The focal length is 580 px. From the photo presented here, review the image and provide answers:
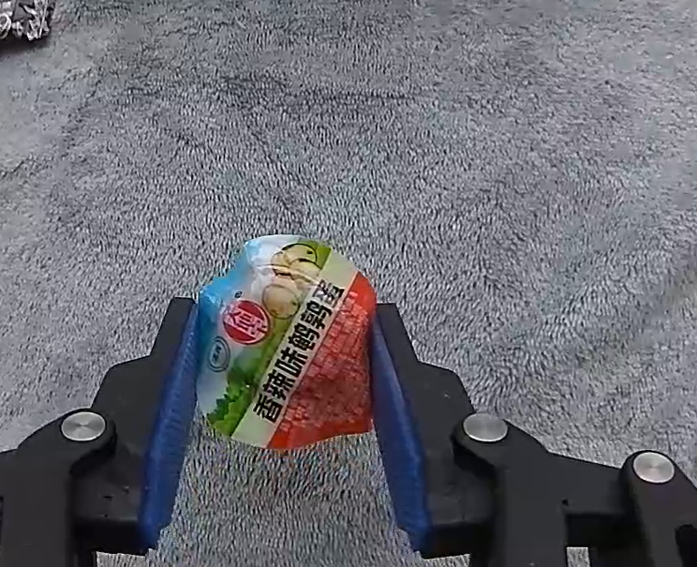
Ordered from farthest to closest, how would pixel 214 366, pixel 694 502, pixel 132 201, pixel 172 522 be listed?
pixel 132 201 > pixel 172 522 > pixel 214 366 > pixel 694 502

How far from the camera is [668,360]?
0.466 feet

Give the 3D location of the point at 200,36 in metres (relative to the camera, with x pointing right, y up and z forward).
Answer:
(-0.049, 0.083, 0.178)

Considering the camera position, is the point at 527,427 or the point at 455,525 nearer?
the point at 455,525

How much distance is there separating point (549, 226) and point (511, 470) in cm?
9.6

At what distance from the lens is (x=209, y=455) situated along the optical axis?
147 millimetres

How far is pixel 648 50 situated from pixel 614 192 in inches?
2.20

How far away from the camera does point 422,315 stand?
0.497ft

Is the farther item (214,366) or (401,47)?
(401,47)

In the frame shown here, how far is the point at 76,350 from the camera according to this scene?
0.511 ft

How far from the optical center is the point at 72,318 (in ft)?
0.519

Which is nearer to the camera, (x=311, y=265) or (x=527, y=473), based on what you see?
(x=527, y=473)

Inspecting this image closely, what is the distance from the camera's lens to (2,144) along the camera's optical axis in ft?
0.573

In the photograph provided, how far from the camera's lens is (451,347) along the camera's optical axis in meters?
0.149

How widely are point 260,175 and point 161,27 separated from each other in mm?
72

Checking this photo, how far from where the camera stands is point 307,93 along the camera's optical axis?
6.66 inches

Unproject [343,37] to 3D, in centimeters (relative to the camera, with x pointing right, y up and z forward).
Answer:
(-0.1, 7.8, 17.3)

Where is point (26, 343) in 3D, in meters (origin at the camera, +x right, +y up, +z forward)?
(-0.097, -0.022, 0.157)

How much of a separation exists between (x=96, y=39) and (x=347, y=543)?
185mm

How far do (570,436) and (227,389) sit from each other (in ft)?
0.294

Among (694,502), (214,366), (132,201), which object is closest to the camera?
(694,502)

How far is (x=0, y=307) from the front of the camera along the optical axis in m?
0.161
